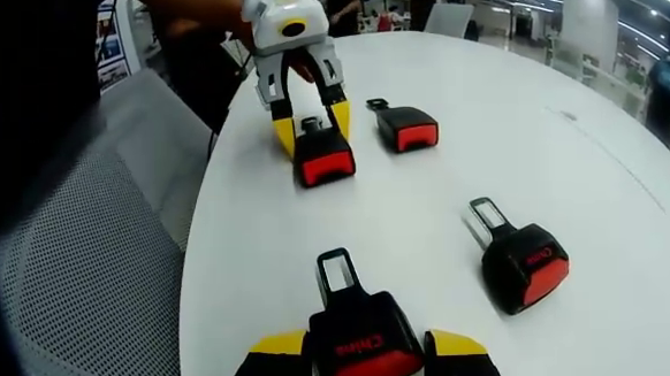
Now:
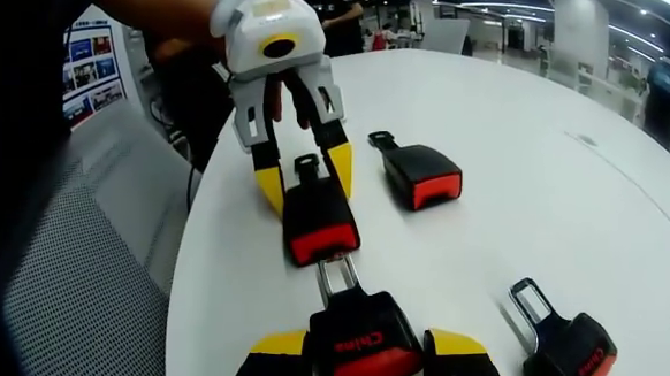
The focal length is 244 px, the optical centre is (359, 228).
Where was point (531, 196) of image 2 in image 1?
[502, 150]
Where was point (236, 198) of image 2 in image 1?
[251, 148]
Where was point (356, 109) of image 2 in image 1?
[357, 82]
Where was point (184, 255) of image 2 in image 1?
[205, 193]
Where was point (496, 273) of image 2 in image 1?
[463, 198]
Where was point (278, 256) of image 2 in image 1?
[288, 185]
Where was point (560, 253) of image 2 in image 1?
[523, 192]
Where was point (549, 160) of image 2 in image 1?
[527, 127]
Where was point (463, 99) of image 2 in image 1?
[455, 76]
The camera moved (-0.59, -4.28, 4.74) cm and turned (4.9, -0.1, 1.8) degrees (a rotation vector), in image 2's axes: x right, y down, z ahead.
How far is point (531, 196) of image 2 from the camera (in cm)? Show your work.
Match in image 1: (502, 150)
Lens distortion: too large to triangulate
Depth by eye ≈ 19.5 cm
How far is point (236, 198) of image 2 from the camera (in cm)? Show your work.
Match in image 1: (251, 148)
Lens distortion: too large to triangulate
Depth by eye ≈ 25.3 cm
